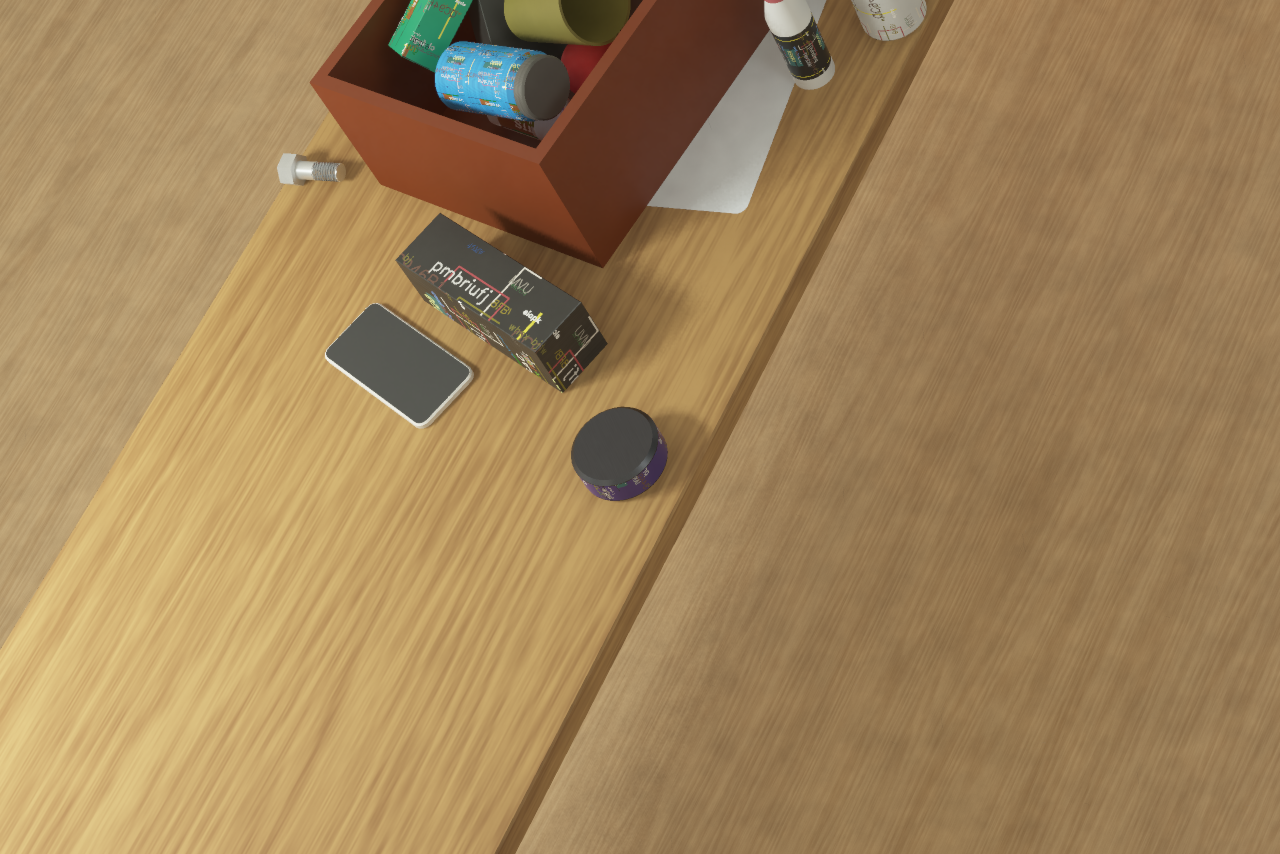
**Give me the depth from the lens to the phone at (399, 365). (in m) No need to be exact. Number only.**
2.7

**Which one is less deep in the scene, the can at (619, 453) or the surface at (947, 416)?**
can at (619, 453)

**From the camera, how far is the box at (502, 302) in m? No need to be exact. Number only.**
2.6

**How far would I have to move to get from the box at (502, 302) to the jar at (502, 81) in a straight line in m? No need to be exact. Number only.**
0.2

